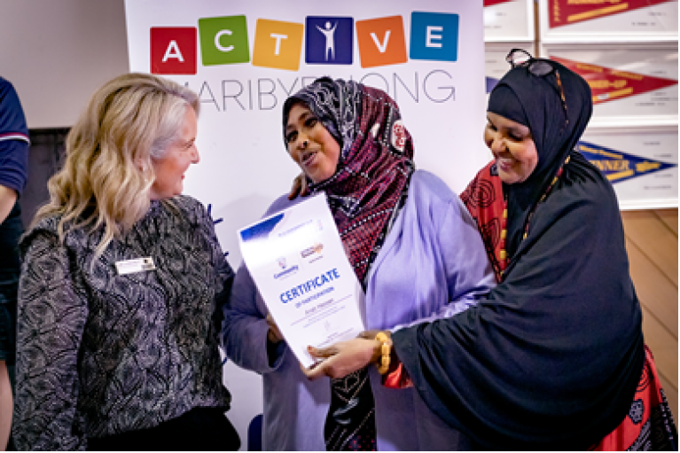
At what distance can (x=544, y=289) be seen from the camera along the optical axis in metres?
1.41

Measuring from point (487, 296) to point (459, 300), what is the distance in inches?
3.1

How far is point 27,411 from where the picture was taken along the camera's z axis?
1324mm

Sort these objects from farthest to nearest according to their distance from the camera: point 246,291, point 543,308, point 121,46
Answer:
point 121,46 → point 246,291 → point 543,308

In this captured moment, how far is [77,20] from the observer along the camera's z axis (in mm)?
2037

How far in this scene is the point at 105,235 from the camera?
4.66 ft

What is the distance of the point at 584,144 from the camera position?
2408 mm

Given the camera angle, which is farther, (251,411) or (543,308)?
(251,411)

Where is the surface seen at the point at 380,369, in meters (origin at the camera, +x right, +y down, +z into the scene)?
(0.11, 0.39, 1.48)

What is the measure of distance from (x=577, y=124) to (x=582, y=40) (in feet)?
3.61

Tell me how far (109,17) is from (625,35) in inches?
86.0

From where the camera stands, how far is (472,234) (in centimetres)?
155

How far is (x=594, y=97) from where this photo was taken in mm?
2447

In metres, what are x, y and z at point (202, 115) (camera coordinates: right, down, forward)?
(-0.46, -0.37, 1.83)

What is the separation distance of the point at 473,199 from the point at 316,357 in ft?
2.29

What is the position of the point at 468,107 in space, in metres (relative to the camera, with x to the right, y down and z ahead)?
(0.44, -0.41, 1.87)

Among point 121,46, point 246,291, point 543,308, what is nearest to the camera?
point 543,308

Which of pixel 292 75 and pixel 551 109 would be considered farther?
pixel 292 75

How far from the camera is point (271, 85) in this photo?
1814 millimetres

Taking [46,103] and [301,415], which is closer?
[301,415]

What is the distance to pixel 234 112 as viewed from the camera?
182cm

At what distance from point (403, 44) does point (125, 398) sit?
1366 mm

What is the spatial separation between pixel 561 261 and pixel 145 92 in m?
1.19
